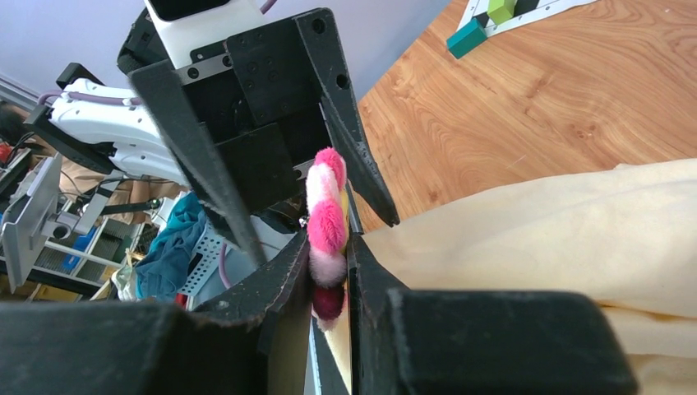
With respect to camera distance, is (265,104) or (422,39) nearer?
(265,104)

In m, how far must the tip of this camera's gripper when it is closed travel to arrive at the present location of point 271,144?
0.085

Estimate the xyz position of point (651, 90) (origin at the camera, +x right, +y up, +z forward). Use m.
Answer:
(0.264, 0.091, 0.301)

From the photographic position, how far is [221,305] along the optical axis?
7.5 cm

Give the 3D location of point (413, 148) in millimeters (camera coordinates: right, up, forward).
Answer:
(100, 68, 512)

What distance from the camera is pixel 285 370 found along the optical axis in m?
0.075

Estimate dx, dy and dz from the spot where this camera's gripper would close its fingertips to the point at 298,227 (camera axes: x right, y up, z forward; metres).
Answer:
(-0.059, -0.027, 0.348)

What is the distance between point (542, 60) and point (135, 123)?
17.98 inches

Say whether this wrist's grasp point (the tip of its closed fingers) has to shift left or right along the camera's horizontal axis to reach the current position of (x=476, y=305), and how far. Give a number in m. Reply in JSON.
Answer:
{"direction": "right", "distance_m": 0.018}

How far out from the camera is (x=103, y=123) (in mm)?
381

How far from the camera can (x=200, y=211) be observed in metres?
0.872

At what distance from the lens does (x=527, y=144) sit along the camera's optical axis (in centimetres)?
37.1

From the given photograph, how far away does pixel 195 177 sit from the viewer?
0.566ft

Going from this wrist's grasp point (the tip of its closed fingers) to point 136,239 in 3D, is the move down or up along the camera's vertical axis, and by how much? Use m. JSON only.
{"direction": "down", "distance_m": 0.490}

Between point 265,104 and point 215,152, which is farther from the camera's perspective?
point 265,104

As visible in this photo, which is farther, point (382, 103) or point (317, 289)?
point (382, 103)

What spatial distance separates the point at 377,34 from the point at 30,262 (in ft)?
2.944

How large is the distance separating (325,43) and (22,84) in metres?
0.734

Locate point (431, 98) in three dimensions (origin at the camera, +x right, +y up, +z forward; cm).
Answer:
(13.1, 14.7, 53.4)

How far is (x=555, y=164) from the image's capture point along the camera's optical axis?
13.17 inches

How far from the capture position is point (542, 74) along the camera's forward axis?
1.306 feet

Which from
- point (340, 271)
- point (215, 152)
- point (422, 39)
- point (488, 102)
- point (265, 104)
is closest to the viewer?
point (340, 271)

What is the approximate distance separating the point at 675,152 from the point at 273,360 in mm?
342

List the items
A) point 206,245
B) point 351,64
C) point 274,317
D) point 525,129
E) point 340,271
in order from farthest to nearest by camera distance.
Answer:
point 206,245, point 351,64, point 525,129, point 340,271, point 274,317

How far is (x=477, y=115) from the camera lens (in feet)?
1.463

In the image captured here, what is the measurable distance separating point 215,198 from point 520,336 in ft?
0.515

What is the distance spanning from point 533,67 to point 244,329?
46.4 cm
